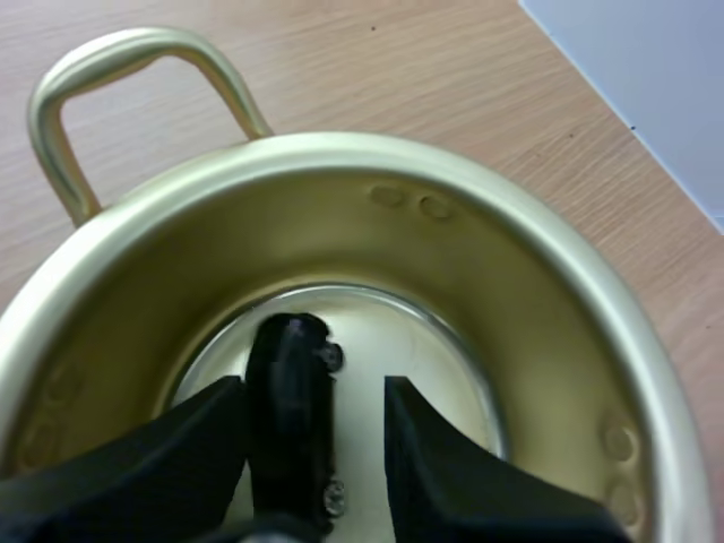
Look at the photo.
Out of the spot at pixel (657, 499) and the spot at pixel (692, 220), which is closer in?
spot at pixel (657, 499)
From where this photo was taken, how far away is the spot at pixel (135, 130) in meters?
0.196
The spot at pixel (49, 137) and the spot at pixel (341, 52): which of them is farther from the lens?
spot at pixel (341, 52)
